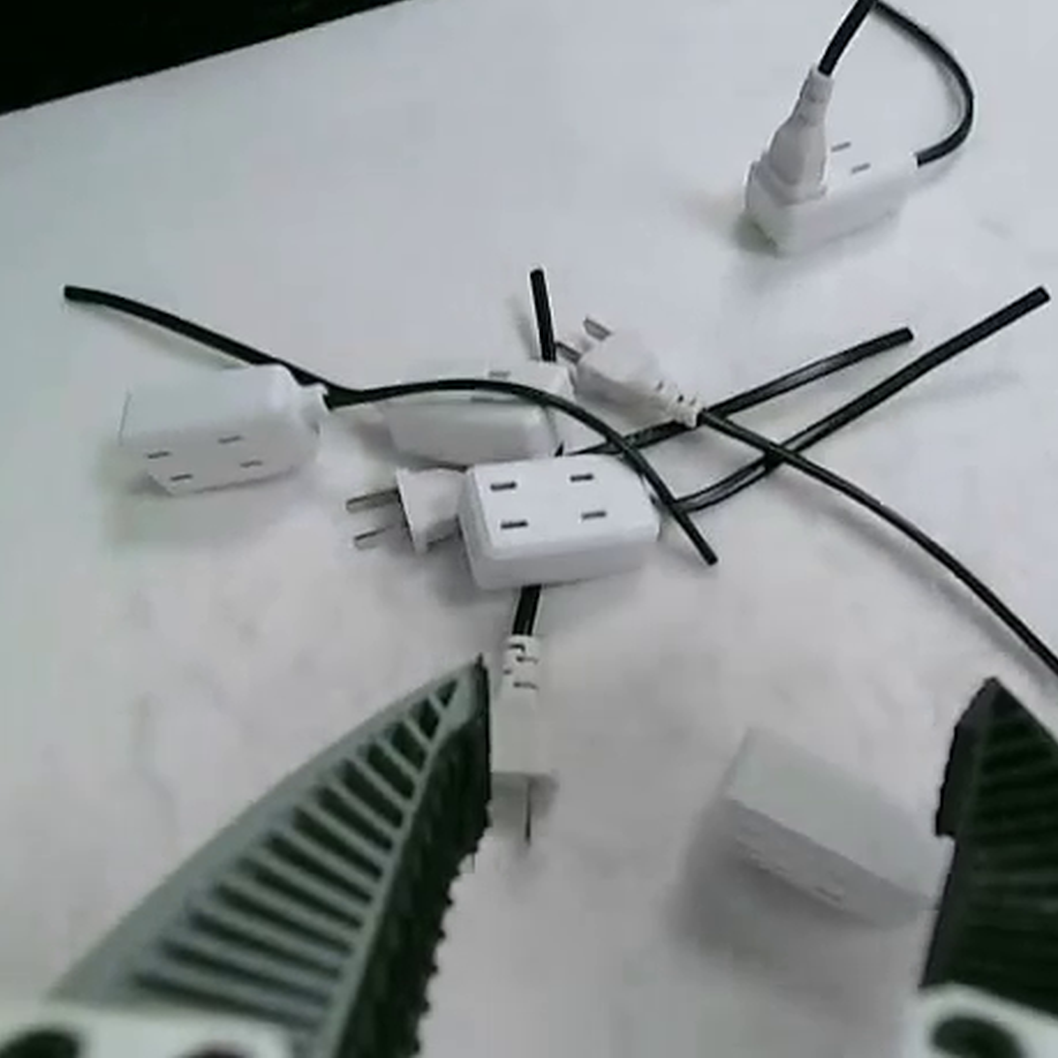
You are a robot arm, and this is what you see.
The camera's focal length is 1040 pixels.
Q: Am I right that the white outlet is wider than 2 cm?
A: yes
Q: What's the depth to the loose white plug?
A: The loose white plug sits about 25.2 cm away.
Q: Which is nearer to the camera, would you say: the white outlet or the white socket block?
A: Looks like the white socket block.
Q: How long is the white outlet physically?
A: About 5.1 cm, I think.
Q: If I drew a straight line from the white outlet seen at (561,522) to the white socket block seen at (824,828), how long would it be?
A: It comes to 9.5 cm.
